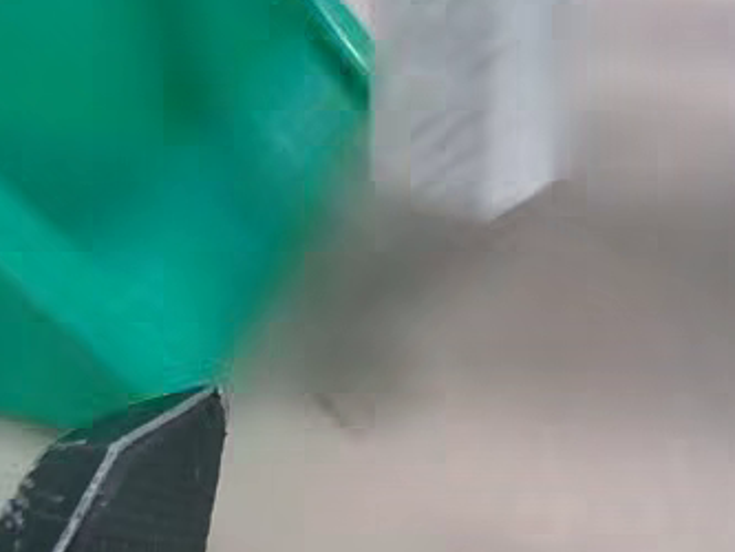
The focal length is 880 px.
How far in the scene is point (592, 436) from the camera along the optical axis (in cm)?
15.4

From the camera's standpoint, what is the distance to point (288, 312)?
7.43 inches

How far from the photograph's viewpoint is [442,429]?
0.16m

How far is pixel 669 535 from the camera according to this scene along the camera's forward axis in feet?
0.44

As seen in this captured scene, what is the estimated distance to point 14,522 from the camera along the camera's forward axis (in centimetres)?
6.7

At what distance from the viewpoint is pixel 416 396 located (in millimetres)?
166

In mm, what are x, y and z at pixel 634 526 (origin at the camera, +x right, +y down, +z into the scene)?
(44, 41, 137)

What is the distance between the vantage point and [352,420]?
161mm

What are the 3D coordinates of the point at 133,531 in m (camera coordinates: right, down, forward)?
(-0.020, 0.022, 0.074)

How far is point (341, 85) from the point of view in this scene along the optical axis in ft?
0.69

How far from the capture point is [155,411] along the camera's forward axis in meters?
0.09

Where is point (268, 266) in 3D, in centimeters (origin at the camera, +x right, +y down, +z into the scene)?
(-2.2, -0.2, 19.8)
